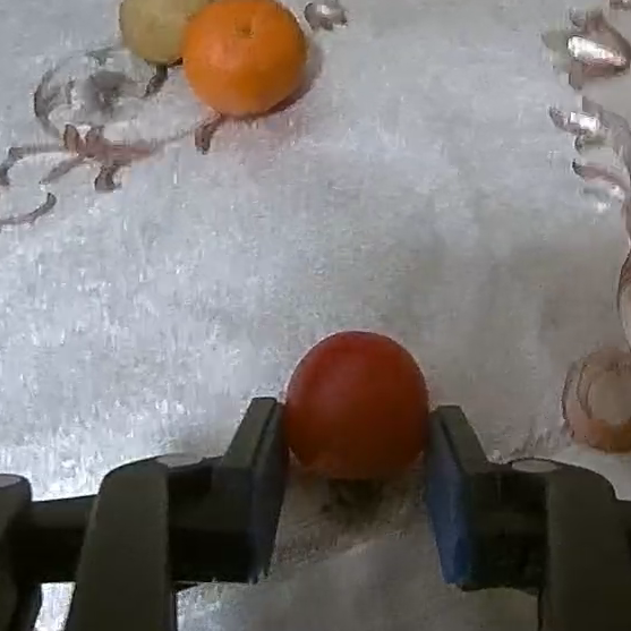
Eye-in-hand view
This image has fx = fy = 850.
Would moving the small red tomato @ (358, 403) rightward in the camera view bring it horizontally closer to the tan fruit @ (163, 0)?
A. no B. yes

A. no

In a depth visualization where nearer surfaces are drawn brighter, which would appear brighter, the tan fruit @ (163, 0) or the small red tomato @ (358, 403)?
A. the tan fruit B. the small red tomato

B. the small red tomato

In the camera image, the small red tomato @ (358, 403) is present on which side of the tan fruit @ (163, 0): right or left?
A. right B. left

A. right

